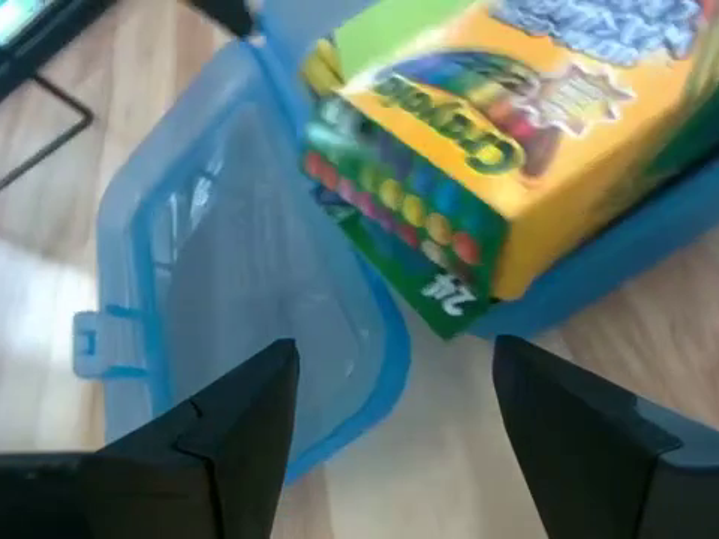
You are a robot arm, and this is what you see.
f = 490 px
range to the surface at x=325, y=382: 6.7 in
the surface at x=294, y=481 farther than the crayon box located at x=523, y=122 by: 2.4 in
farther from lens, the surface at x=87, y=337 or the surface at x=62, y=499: The surface at x=87, y=337
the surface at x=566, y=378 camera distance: 3.2 in
